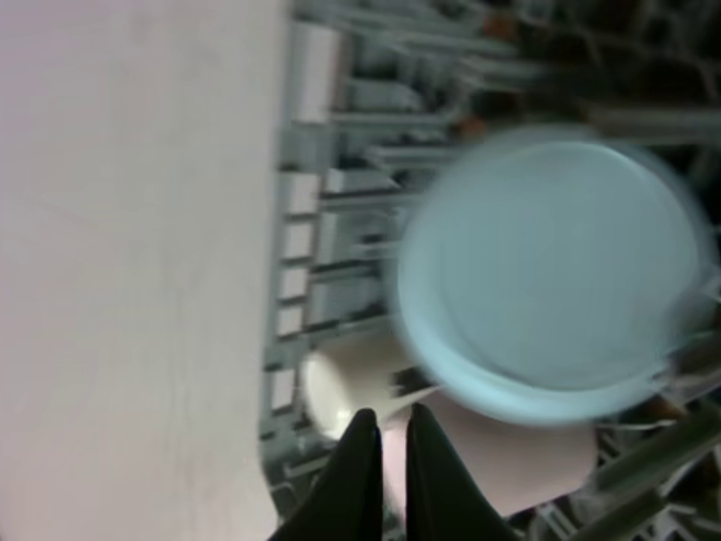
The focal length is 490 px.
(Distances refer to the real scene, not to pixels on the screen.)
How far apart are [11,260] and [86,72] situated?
175 mm

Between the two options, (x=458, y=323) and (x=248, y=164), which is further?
(x=248, y=164)

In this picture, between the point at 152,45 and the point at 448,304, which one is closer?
the point at 448,304

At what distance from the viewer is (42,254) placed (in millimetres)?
434

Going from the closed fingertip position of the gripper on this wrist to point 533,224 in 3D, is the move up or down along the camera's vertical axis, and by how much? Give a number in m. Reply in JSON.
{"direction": "up", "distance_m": 0.050}

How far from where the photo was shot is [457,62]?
0.290m

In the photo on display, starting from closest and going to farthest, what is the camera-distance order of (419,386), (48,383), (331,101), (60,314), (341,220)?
(419,386), (331,101), (341,220), (60,314), (48,383)

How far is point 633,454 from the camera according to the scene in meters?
0.186

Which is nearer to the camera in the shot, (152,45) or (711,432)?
(711,432)

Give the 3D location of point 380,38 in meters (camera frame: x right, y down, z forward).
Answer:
(0.014, -0.151, 0.316)

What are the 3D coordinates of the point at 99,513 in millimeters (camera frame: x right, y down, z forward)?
(-338, 316, 647)

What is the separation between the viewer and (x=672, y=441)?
187 millimetres

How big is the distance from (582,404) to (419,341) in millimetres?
61

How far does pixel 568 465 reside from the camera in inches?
9.08

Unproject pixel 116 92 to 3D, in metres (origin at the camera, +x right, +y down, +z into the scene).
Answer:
(-0.191, -0.140, 0.388)

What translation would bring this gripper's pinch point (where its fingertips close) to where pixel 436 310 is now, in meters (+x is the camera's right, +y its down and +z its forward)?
(0.024, -0.020, 0.087)

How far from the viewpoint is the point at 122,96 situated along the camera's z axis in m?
0.392

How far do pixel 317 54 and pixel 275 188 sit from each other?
3.71 inches

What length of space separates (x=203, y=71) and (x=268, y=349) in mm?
238

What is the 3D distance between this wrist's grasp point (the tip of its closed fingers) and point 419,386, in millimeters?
195

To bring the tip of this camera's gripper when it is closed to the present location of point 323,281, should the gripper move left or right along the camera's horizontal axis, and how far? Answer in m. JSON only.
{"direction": "left", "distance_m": 0.034}

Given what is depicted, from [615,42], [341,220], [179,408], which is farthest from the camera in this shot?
[179,408]

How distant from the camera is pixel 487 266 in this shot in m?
0.173

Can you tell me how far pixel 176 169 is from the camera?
1.455 ft

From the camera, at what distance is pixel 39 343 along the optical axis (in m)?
0.478

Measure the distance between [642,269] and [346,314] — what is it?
0.299 m

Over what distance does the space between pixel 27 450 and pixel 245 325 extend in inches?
10.34
